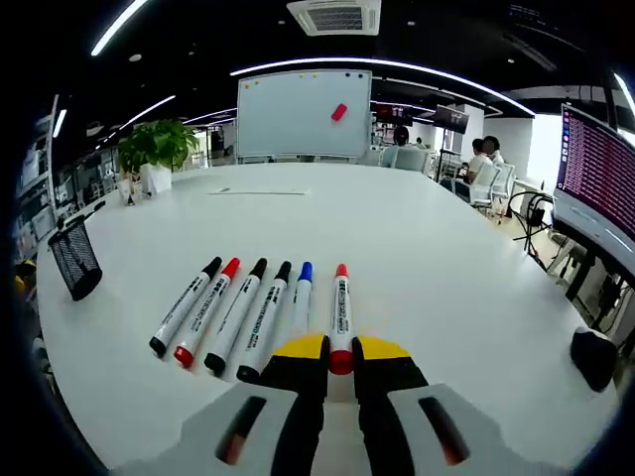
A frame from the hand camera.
(1) Taking depth into account, what's the distance between pixel (220, 297) and the whiteboard at (302, 112), in cm? Format: JSON
Solution: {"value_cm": 128.8}
(2) How far is the red marker at (341, 307) from the white table at (427, 248), in cm? Format: JSON
Solution: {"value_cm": 18.4}
(3) How far into the scene is the red marker at (341, 307), counting from the camera, in cm? Format: JSON
Solution: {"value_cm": 14.5}
